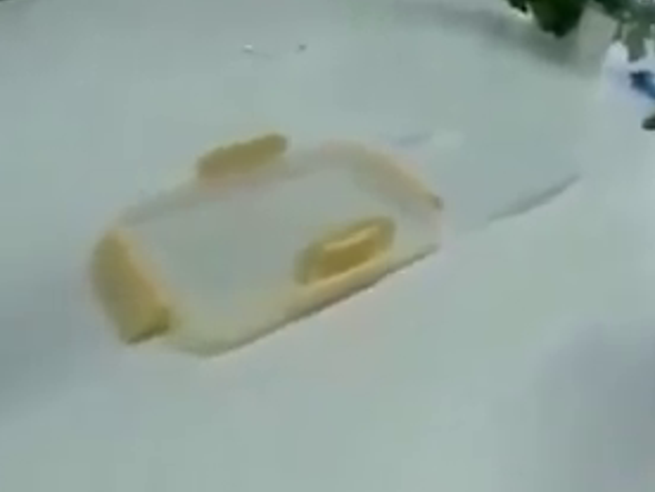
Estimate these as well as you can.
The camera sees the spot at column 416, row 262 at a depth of 11.2in.
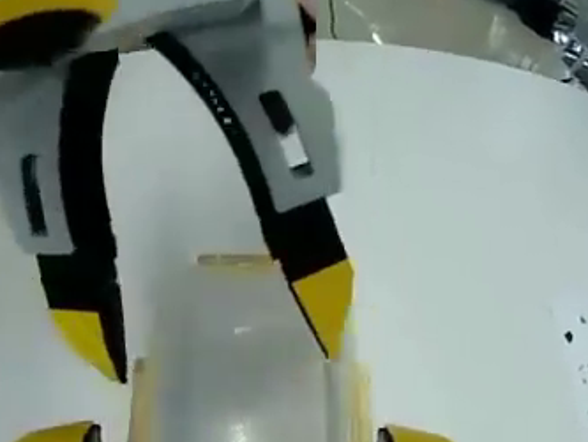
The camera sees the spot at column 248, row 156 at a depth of 3.9in.
